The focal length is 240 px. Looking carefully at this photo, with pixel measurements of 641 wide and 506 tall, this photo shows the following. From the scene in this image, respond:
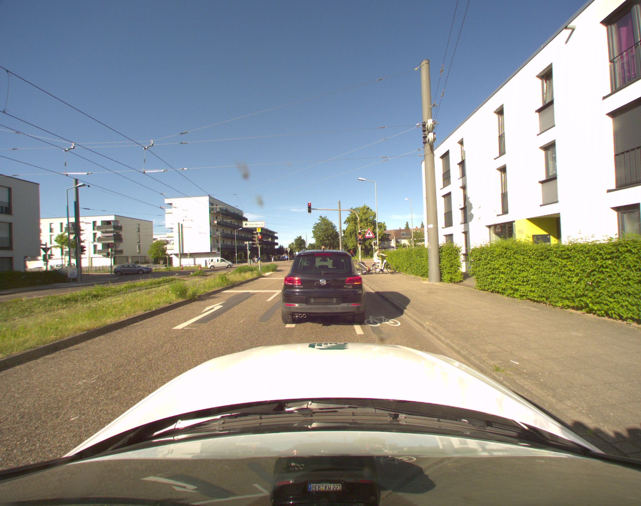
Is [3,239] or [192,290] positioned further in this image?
[3,239]

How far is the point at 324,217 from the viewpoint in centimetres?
7019

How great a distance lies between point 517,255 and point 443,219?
1190 centimetres

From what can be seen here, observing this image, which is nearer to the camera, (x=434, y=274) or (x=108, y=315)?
(x=108, y=315)

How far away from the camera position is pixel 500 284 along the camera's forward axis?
7270 millimetres

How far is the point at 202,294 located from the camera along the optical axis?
8.93m

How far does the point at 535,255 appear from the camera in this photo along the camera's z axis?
5.97 meters

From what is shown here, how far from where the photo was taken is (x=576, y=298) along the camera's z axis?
5172 millimetres

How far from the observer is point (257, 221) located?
1962 cm

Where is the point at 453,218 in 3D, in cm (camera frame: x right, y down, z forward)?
(861, -219, 1605)

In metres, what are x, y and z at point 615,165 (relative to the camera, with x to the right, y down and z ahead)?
(8.89, -2.59, 7.34)

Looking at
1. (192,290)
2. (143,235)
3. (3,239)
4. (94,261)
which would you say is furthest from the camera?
(143,235)

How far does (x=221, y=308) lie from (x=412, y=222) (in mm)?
28961

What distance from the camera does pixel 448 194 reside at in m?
17.0

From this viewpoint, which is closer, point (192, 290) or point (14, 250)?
point (192, 290)

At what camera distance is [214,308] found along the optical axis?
22.6 ft

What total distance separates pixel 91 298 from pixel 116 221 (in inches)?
2644

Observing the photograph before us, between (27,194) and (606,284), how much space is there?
36261mm

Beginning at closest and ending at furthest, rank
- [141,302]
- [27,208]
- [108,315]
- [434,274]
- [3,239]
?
1. [108,315]
2. [141,302]
3. [434,274]
4. [3,239]
5. [27,208]

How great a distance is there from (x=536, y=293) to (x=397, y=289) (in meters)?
4.08

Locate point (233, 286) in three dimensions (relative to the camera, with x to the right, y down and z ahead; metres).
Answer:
(-4.47, 1.67, 11.65)

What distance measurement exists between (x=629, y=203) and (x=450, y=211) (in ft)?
32.7

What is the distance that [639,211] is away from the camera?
6.64 metres
